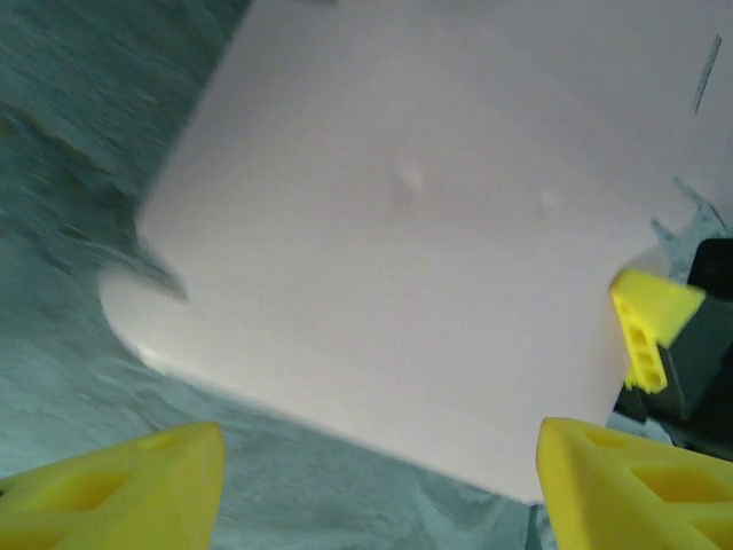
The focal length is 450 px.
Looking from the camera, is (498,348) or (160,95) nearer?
(498,348)

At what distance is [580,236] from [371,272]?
0.112m

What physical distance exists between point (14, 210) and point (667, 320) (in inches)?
12.28

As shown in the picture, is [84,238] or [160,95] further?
[160,95]

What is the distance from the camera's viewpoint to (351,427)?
0.188m

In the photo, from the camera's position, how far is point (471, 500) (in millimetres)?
534

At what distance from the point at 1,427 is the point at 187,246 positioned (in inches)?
5.35

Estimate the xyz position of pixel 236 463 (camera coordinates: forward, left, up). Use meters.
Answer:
(0.294, 0.089, -0.123)

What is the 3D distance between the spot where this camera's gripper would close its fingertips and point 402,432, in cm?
11.0

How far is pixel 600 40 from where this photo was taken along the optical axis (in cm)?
22.6

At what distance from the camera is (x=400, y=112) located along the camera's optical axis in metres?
0.187

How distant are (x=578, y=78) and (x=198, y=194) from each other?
7.40 inches

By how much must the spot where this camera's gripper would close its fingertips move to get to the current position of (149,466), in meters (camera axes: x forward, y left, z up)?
(-0.022, 0.037, 0.005)

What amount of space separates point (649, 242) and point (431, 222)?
131mm

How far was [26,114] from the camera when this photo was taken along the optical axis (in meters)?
0.208

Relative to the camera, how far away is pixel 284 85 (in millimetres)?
170

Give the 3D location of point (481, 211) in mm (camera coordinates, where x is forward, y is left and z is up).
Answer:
(203, -50, 29)

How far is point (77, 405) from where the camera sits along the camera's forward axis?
225mm

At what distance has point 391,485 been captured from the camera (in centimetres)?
41.8

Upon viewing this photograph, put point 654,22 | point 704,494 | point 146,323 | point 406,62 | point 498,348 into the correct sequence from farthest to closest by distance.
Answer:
point 654,22
point 498,348
point 406,62
point 146,323
point 704,494

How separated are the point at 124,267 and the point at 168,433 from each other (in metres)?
0.186

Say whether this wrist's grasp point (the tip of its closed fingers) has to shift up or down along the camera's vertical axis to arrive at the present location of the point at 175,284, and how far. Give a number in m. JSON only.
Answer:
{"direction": "up", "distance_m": 0.032}

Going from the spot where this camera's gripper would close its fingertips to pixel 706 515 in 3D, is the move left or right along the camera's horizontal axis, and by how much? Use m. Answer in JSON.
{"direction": "right", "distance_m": 0.042}

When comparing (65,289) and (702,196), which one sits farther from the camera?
(702,196)

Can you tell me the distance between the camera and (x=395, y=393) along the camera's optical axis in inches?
7.64

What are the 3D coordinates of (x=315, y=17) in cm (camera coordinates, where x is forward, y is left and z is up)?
(17.3, 2.2, 10.0)

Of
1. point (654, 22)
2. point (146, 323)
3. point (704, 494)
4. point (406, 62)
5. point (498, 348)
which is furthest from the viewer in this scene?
point (654, 22)
